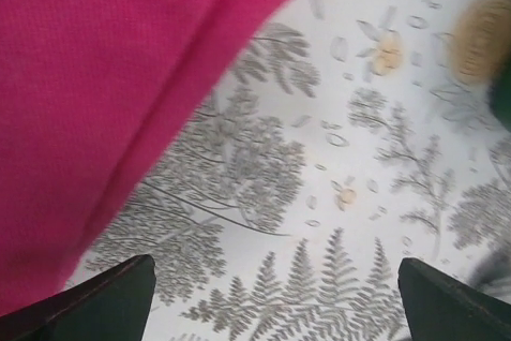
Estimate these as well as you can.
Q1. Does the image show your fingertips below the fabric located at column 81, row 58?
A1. yes

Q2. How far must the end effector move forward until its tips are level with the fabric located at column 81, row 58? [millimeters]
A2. about 15 mm

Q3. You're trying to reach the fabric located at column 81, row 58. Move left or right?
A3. left

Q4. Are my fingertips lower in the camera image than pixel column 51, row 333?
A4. no

